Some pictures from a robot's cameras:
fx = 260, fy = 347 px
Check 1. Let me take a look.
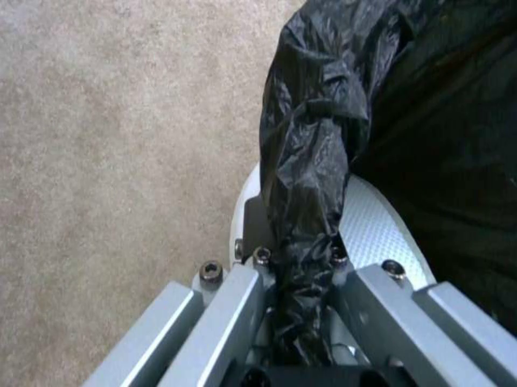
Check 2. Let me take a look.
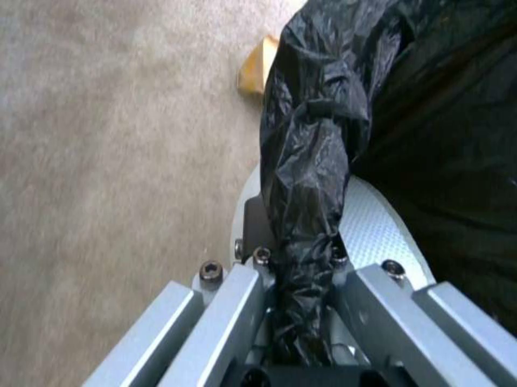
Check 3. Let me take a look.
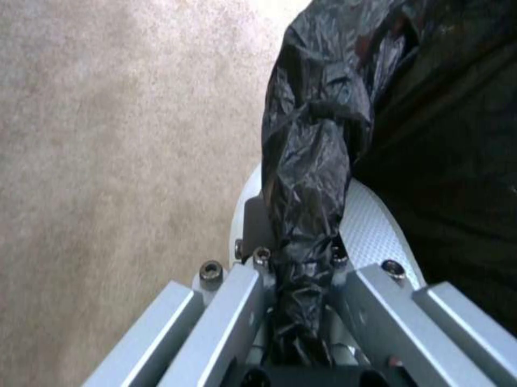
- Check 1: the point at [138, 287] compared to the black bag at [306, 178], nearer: The black bag at [306, 178]
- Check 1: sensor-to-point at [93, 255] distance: 35 cm
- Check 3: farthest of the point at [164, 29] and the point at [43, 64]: The point at [164, 29]
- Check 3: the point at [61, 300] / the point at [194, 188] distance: 24 cm
